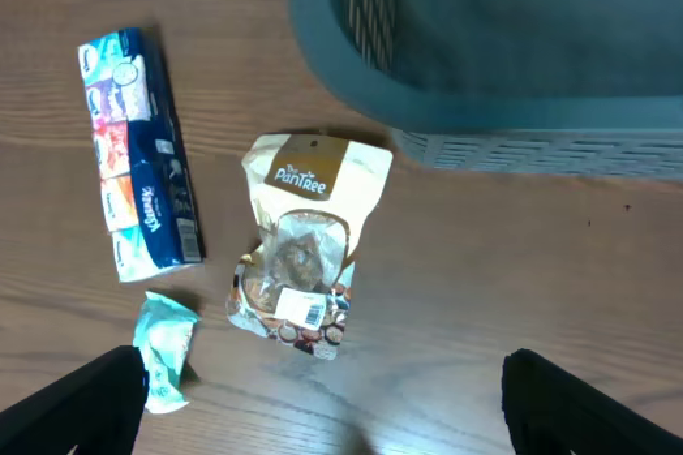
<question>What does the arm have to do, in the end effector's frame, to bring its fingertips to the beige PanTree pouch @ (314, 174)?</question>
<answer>Left 0.3 inches, then down 2.7 inches, then forward 12.5 inches</answer>
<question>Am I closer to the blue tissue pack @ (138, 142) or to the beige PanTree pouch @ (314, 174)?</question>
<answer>The beige PanTree pouch</answer>
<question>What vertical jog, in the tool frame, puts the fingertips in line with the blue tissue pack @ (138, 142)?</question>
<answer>Down 1.8 inches</answer>
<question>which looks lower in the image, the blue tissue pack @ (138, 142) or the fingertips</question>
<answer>The fingertips</answer>
